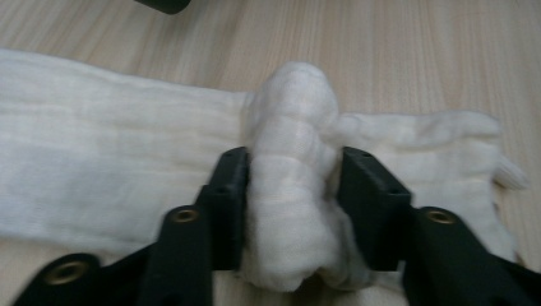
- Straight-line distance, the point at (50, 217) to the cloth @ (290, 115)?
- 8.3cm
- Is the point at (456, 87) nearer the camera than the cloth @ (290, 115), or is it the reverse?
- The cloth @ (290, 115)
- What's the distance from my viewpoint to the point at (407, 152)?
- 10.0cm
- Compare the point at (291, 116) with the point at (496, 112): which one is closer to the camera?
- The point at (291, 116)
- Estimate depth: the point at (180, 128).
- 10.0cm
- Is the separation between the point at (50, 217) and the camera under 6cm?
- No
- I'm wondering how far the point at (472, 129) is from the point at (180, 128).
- 10.6cm
